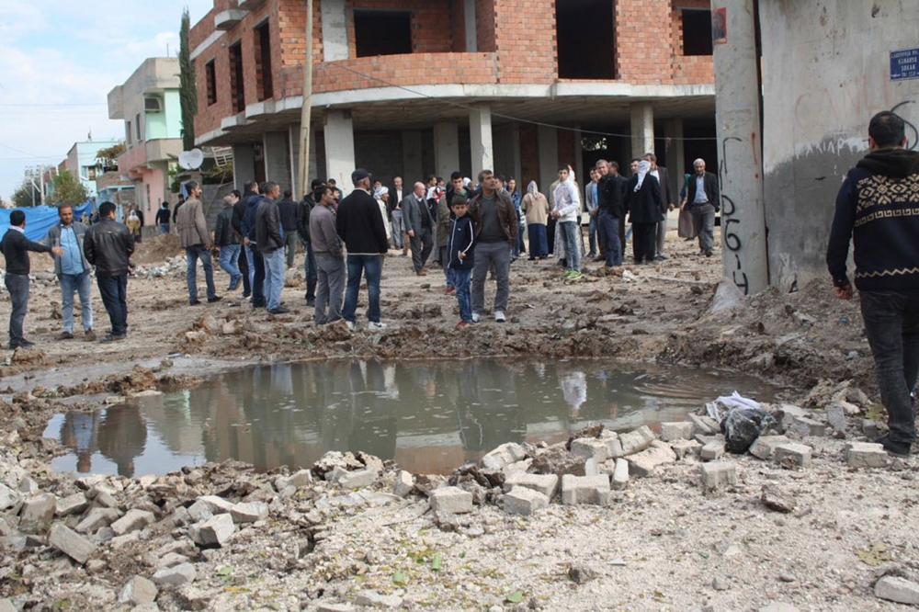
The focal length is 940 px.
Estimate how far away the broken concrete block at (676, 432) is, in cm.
555.5
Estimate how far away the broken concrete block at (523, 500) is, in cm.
457.0
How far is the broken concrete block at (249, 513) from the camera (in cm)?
470.7
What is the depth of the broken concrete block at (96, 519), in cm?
491.8
